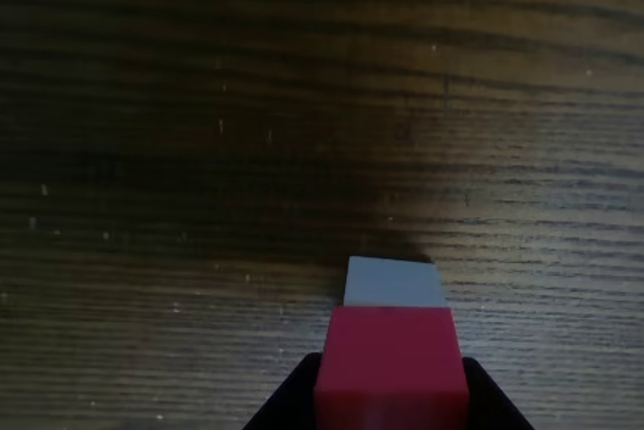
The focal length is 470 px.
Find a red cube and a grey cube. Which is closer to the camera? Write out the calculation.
Red cube: pixel (394, 364), depth ≈ 8.4 cm
Grey cube: pixel (394, 284), depth ≈ 12.3 cm
Depths: 8.4 < 12.3
Closer: red cube
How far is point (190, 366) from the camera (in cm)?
14.9
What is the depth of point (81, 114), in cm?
12.3
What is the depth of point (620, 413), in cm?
15.8
